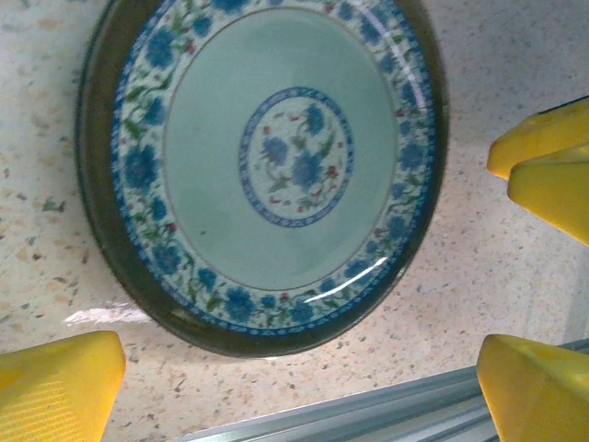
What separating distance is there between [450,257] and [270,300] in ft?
0.441

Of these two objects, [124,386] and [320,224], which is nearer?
[124,386]

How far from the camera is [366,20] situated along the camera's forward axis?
139 mm

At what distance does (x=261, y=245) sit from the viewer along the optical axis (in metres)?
0.142

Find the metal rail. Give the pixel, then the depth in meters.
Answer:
[386, 405], 0.216 meters

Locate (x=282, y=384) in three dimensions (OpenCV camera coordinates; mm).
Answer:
(-6, 76, 165)

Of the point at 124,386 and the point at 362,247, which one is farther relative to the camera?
the point at 362,247

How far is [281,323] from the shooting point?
0.142 meters

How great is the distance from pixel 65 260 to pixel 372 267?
12.2 centimetres

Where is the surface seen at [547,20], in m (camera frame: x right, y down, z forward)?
(0.161, -0.127, 0.227)

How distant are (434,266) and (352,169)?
0.097 meters

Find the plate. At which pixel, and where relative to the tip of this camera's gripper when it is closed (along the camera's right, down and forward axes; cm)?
(267, 166), offset (-1.2, -5.5, 4.3)

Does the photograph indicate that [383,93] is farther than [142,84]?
Yes

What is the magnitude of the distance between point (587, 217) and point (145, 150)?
0.146m

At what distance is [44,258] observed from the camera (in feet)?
0.334

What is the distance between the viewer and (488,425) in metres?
0.300

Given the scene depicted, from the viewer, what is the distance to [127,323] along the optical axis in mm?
119

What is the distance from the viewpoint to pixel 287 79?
5.21 inches

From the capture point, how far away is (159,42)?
9.9cm
